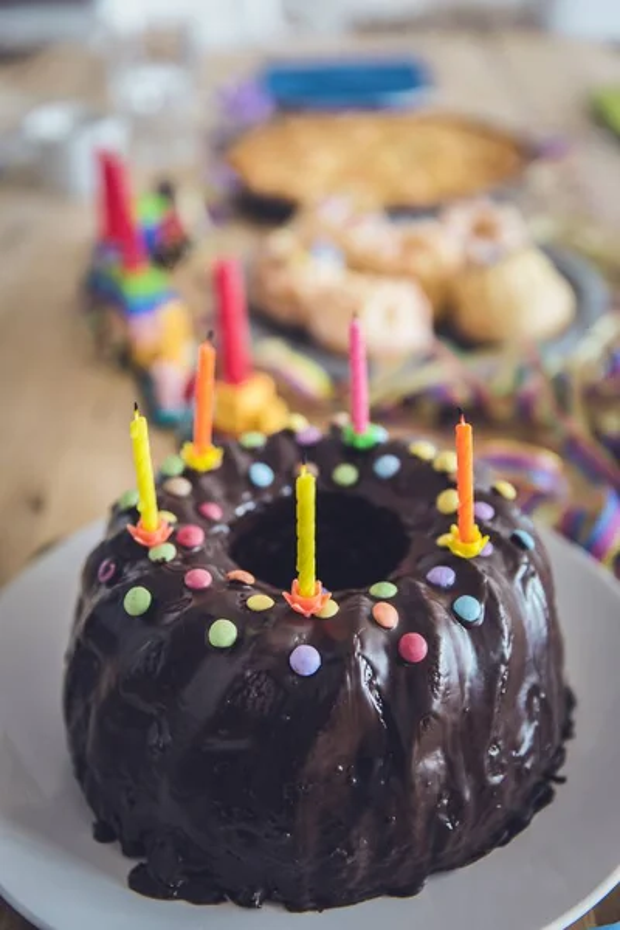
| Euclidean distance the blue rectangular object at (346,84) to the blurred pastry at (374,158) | 0.236 metres |
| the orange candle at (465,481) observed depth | 0.731 metres |
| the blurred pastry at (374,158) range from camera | 1.431 metres |
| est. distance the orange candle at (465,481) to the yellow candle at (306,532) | 0.083 metres |
